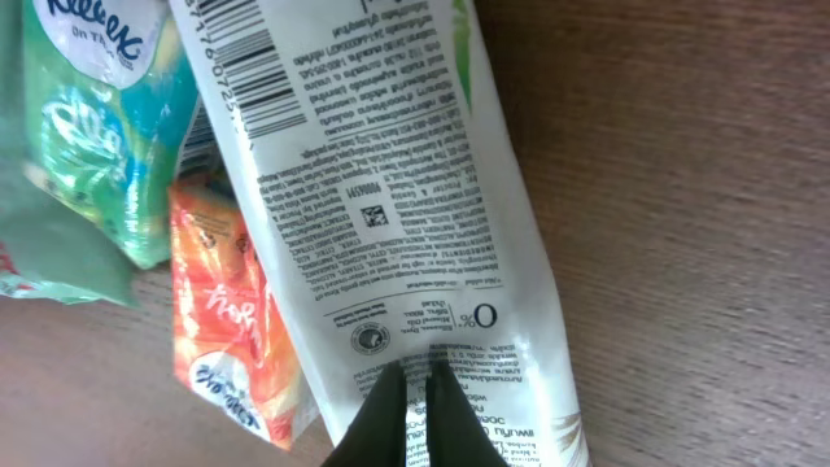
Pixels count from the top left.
Where is the thin green plastic packet at (65,265) left-right relative to the gripper fingers, and how far in cm? Just the number. Count right as positive.
-11.8
How far am I from the orange packet at (237,365), measured at the fingertips in cm? Just the number.
5.3
remaining end effector advance to the thin green plastic packet at (65,265) in cm? Just the number.
5.2
